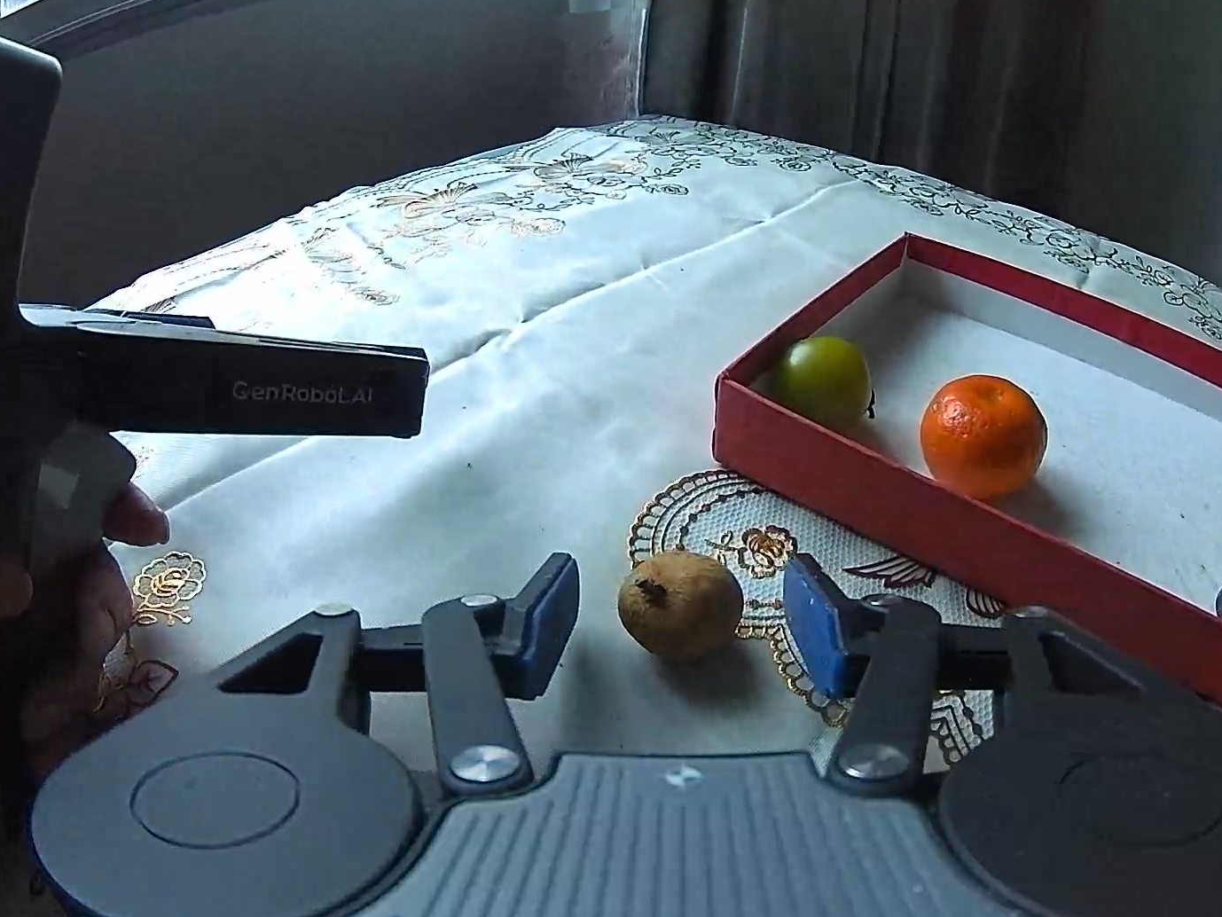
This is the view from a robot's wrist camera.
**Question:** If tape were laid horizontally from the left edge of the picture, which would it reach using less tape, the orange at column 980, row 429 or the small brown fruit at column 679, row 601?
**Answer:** the small brown fruit

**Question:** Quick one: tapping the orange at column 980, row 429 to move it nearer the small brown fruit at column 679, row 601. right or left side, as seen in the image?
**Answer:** right

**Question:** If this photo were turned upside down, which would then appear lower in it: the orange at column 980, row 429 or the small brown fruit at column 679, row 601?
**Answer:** the orange

